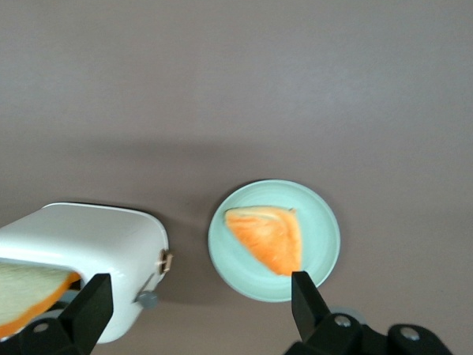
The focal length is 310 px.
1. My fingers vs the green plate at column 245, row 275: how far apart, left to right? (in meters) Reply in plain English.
Centering the tool tip on the green plate calls for a sideways translation of 0.045 m to the right.
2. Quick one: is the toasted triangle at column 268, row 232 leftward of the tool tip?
no
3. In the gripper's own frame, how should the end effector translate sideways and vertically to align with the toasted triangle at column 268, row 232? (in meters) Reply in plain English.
The in-plane displacement from the gripper axis to the toasted triangle at column 268, row 232 amounts to 0.074 m to the right and 0.079 m down.
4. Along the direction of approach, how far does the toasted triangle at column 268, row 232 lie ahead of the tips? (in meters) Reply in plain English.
The fingertips would draw level with the toasted triangle at column 268, row 232 after a forward move of 0.281 m.
